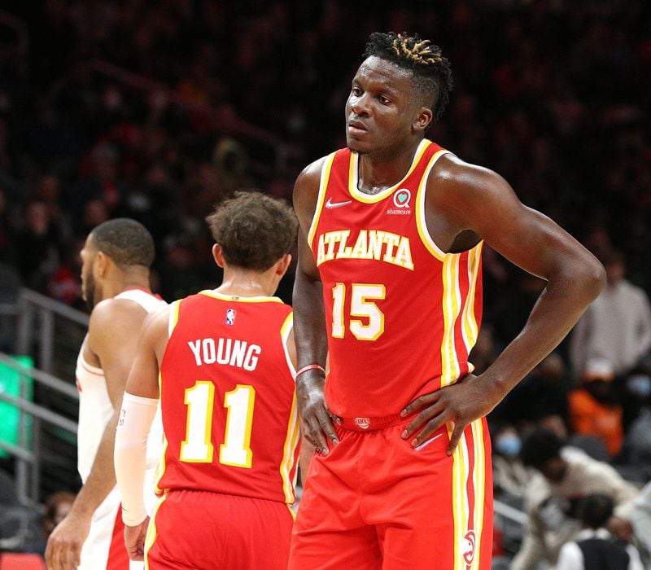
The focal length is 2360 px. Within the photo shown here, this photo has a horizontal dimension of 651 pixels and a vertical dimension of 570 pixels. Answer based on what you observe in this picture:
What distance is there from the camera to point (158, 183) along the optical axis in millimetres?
25219

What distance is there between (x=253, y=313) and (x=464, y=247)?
4.65ft

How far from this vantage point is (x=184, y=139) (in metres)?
28.2

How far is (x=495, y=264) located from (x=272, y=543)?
19.4m

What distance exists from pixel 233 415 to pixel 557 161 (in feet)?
79.3

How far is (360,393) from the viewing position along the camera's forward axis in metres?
7.16

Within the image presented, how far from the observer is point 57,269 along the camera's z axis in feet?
73.0

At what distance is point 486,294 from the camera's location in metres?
27.1

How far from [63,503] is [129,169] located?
10.2 m

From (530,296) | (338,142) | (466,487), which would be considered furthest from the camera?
(338,142)

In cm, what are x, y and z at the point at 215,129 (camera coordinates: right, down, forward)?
(-138, -194, 2942)

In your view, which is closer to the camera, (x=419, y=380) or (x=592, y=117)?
(x=419, y=380)

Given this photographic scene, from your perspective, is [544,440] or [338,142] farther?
[338,142]

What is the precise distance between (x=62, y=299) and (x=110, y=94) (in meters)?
5.99

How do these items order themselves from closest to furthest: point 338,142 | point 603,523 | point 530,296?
point 603,523
point 530,296
point 338,142

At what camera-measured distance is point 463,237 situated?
283 inches

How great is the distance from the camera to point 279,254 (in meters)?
8.74

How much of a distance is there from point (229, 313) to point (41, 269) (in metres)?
14.1

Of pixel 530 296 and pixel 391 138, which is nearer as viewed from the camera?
pixel 391 138

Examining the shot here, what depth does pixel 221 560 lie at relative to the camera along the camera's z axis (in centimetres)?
805

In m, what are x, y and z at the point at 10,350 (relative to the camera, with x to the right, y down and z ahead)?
(-2.71, 0.56, 20.30)

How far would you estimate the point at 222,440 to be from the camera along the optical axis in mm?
8227

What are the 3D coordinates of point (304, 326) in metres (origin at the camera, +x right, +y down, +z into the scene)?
(-0.07, 0.14, 8.09)
